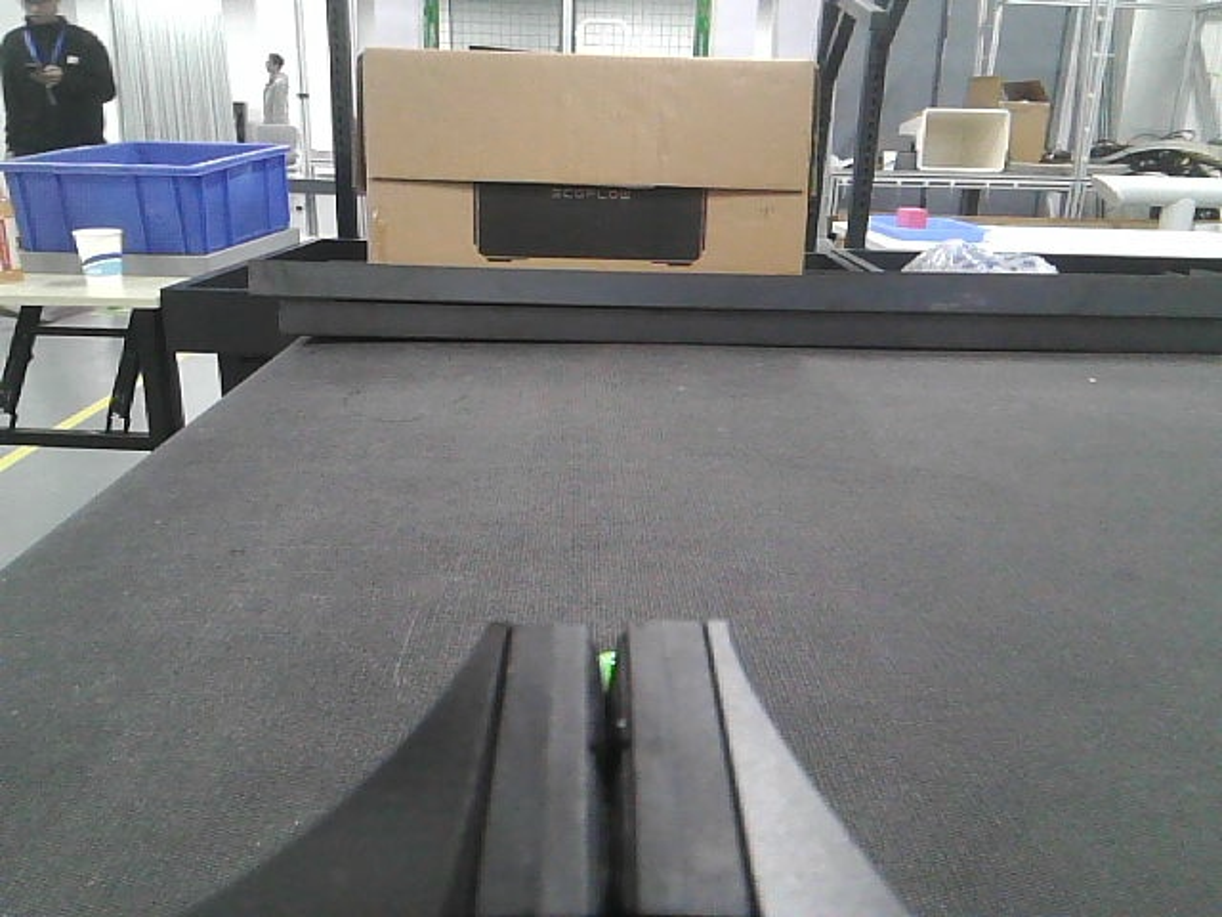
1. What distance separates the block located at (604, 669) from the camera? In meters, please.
Around 0.100 meters.
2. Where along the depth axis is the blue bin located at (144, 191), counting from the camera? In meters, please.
1.395 meters from the camera.
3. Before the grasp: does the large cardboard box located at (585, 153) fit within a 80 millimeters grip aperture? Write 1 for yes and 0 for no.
0
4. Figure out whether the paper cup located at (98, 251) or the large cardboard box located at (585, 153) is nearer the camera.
The nearer one is the large cardboard box.
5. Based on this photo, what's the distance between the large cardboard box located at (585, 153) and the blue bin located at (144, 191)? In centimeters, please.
Best guess: 80.6 centimeters.
